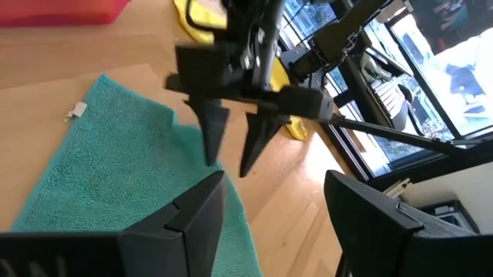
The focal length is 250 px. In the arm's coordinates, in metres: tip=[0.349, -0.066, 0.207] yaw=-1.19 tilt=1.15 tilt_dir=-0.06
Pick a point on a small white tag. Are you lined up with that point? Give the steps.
Small white tag: at (75, 111)
Spot straight below the gripper: (103, 255)
Gap right in the image ≈ -0.074 m
Gap up in the image ≈ 0.135 m
Image right, in the arm's axes = (cos(yaw), sin(yaw)) = (cos(-1.19), sin(-1.19)) = (0.372, -0.928)
Image up, in the arm's axes = (-sin(yaw), cos(yaw)) = (0.928, 0.372)
Move = gap right * image right + gap up * image up = -0.074 * (0.372, -0.928) + 0.135 * (0.928, 0.372) = (0.098, 0.119) m
New position = tip + move = (0.349, -0.066) + (0.098, 0.119) = (0.447, 0.053) m
Length of the move = sqrt(0.098^2 + 0.119^2) = 0.154 m
Lined up (within 0.02 m)? 0.154 >= 0.02, so no
